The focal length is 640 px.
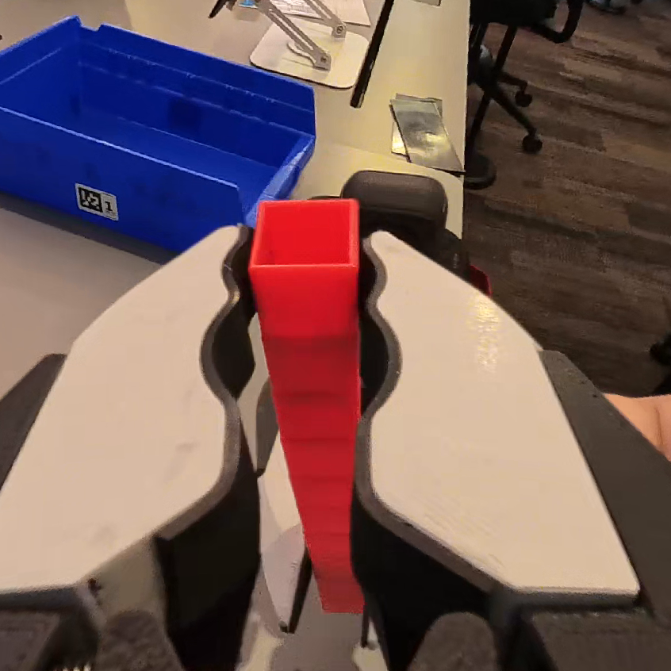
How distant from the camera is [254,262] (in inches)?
4.65

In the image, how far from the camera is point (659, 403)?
494 mm

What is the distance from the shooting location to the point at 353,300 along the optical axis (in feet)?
0.41

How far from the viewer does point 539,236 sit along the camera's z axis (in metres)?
2.00

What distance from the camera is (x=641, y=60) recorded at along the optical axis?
10.698 feet

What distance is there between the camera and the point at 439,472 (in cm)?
7.8

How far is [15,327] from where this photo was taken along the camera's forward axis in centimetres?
49.1

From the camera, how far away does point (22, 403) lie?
3.29 inches

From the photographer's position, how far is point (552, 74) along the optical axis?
291.5 centimetres
